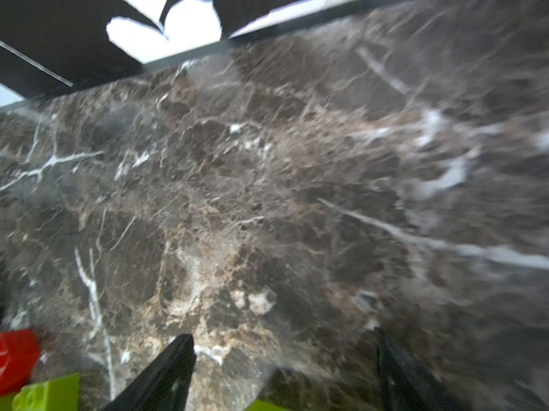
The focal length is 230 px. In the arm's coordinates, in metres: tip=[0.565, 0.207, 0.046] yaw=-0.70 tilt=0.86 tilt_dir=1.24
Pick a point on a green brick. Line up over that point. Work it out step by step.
Green brick: at (53, 396)
Spot straight below the gripper: (300, 335)
Offset right in the image: about -0.172 m
Offset up in the image: about -0.044 m
Image right, in the arm's axes = (cos(yaw), sin(yaw)) = (cos(-0.70), sin(-0.70)) = (0.765, -0.644)
Image up, in the arm's axes = (-sin(yaw), cos(yaw)) = (0.644, 0.765)
Move = offset right * image right + offset up * image up = -0.172 * (0.765, -0.644) + (-0.044) * (0.644, 0.765) = (-0.160, 0.077) m
Target = tip + move = (0.565, 0.207) + (-0.160, 0.077) = (0.405, 0.284) m
Length of the move = sqrt((-0.160)^2 + 0.077^2) = 0.178 m
Lined up before moving (within 0.02 m)? 0.178 >= 0.02, so no
